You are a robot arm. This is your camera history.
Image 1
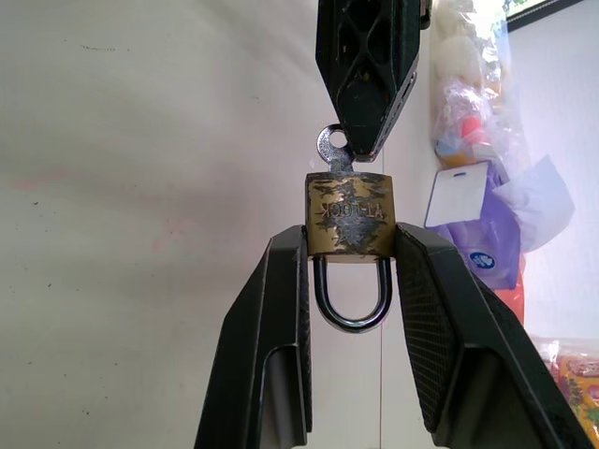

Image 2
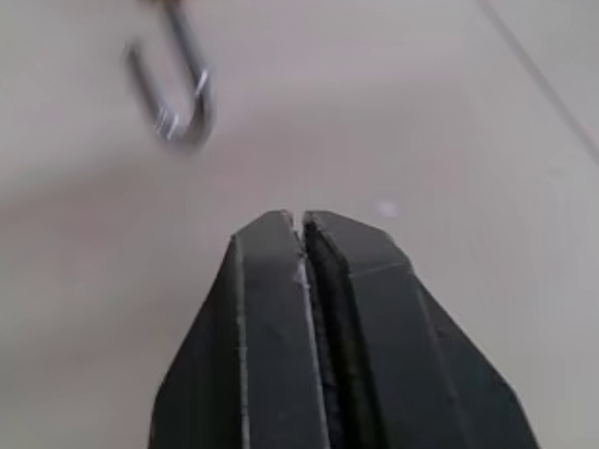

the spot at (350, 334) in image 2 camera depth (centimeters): 7
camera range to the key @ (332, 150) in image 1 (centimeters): 11
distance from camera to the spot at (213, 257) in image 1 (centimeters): 18
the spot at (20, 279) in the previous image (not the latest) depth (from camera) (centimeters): 12
